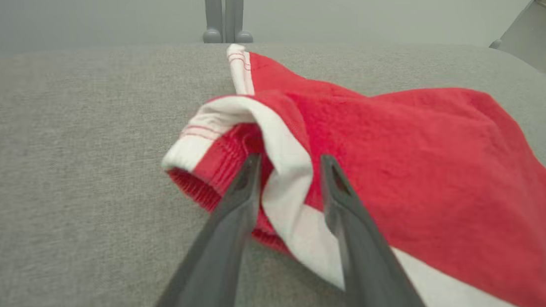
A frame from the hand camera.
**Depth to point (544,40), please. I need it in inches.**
Close to 73.5 inches.

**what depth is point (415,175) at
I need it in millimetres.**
It's 107 millimetres away.

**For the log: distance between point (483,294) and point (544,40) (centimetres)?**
About 306.8 centimetres, straight-line.

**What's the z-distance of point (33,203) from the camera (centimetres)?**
Close to 12.8 centimetres.

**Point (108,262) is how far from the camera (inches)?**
Close to 4.6 inches.

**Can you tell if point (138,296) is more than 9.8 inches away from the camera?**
No

